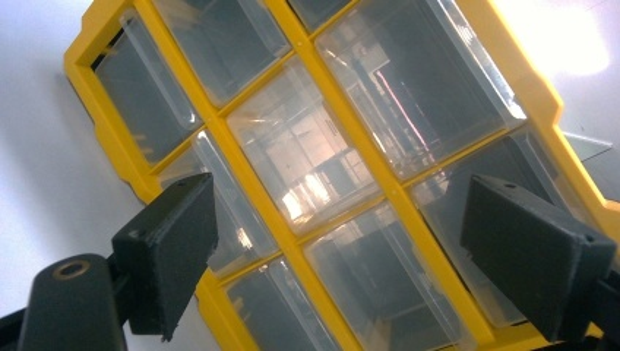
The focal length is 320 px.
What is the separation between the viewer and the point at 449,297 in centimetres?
21.7

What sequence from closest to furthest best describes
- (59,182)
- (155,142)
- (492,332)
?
(492,332), (59,182), (155,142)

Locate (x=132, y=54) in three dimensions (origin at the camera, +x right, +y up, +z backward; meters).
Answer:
(-0.158, 0.107, -0.281)

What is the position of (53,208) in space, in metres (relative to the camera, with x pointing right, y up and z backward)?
(-0.193, -0.025, -0.237)

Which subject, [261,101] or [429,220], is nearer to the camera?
[429,220]

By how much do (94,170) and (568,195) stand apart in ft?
1.154

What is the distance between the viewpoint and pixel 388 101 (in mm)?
211

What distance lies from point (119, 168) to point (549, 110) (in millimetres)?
330

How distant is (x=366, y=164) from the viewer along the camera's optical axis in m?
0.221

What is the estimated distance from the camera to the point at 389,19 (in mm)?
202

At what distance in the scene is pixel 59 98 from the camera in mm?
285

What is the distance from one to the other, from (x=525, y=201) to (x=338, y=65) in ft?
0.543

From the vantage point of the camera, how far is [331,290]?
25.3 centimetres

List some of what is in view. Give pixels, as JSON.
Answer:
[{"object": "clear drawer fronts", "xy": [315, 160]}]

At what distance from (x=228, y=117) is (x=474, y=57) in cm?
17.8

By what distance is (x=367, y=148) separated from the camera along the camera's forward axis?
21.9cm

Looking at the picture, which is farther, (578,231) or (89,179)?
(89,179)

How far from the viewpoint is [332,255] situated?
24.9 centimetres
